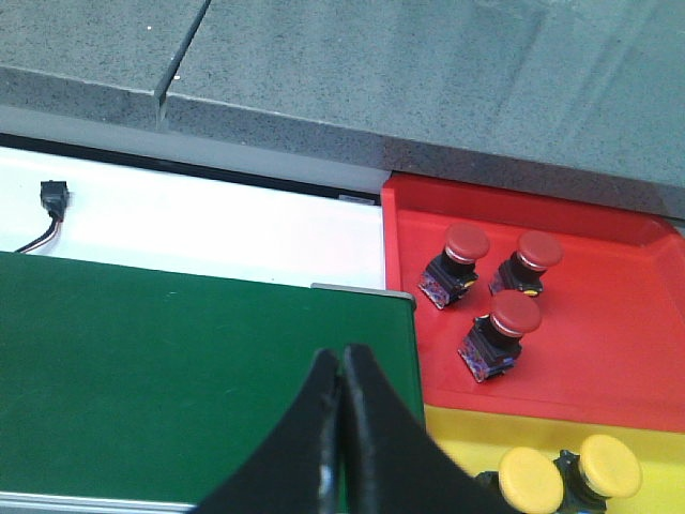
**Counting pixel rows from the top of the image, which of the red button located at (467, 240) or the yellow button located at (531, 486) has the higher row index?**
the yellow button

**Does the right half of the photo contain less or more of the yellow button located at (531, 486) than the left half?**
more

